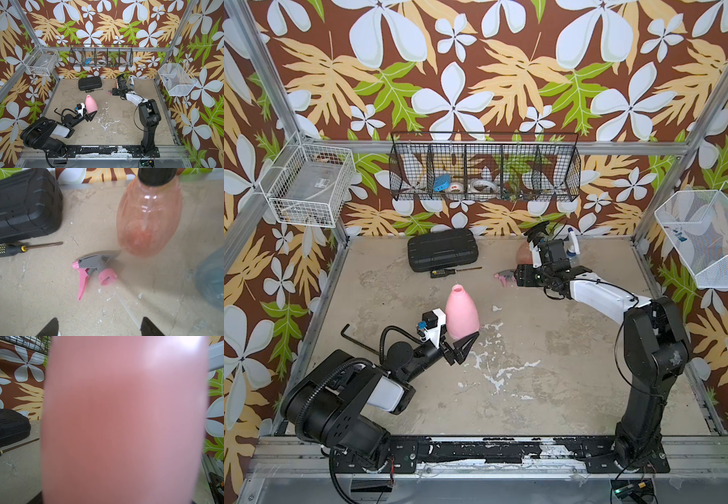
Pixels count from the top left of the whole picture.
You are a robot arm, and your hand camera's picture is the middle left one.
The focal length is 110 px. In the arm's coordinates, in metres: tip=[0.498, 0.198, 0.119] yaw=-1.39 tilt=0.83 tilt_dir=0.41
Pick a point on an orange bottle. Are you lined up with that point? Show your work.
Orange bottle: at (149, 216)
Going straight down, the gripper lands at: (113, 314)
Error right in the image ≈ 0.054 m
Error up in the image ≈ 0.100 m
Image right, in the arm's axes = (cos(yaw), sin(yaw)) = (cos(-1.39), sin(-1.39)) = (0.180, -0.984)
Image up, in the arm's axes = (-sin(yaw), cos(yaw)) = (0.984, 0.180)
Move = error right × image right + error up × image up = 0.054 × (0.180, -0.984) + 0.100 × (0.984, 0.180) = (0.108, -0.035) m
Goal = tip + move = (0.498, 0.198) + (0.108, -0.035) = (0.606, 0.163) m
Length of the move = √(0.108² + (-0.035)²) = 0.114 m
Lined up (within 0.02 m)? 0.114 ≥ 0.02, so no
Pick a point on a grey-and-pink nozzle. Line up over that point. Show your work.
Grey-and-pink nozzle: at (92, 261)
Going straight down, the gripper lands at: (113, 314)
Error right in the image ≈ -0.035 m
Error up in the image ≈ 0.086 m
Image right, in the arm's axes = (cos(yaw), sin(yaw)) = (cos(-1.39), sin(-1.39)) = (0.180, -0.984)
Image up, in the arm's axes = (-sin(yaw), cos(yaw)) = (0.984, 0.180)
Move = error right × image right + error up × image up = -0.035 × (0.180, -0.984) + 0.086 × (0.984, 0.180) = (0.078, 0.050) m
Goal = tip + move = (0.498, 0.198) + (0.078, 0.050) = (0.576, 0.248) m
Length of the move = √(0.078² + 0.050²) = 0.093 m
Lined up to begin with (within 0.02 m)? 0.093 ≥ 0.02, so no
